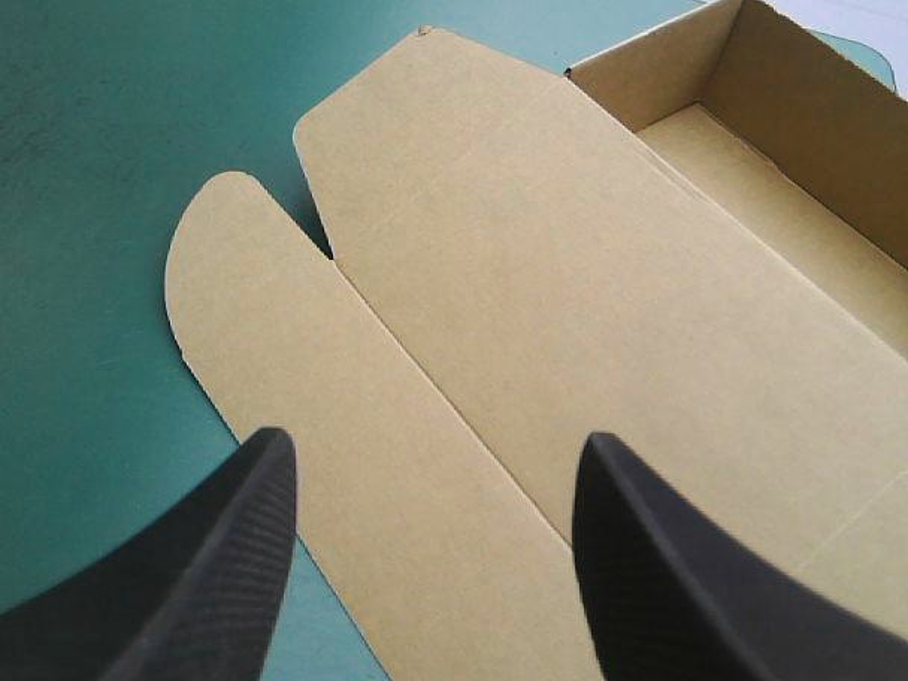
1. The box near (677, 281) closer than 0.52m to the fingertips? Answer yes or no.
Yes.
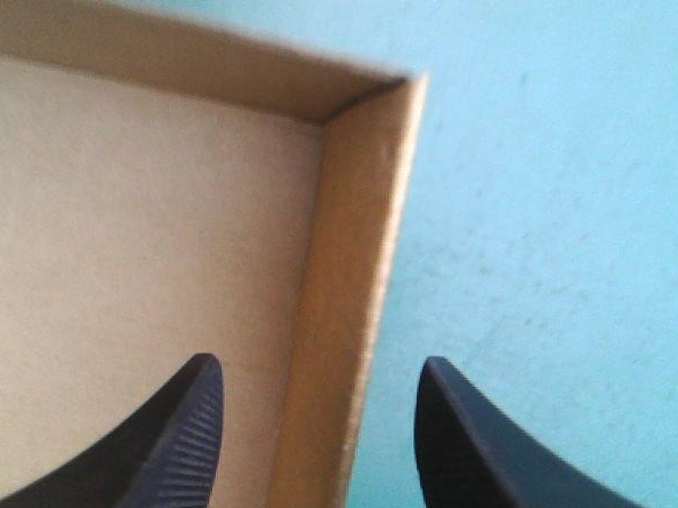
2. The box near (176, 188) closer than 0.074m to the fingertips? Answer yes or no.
No.
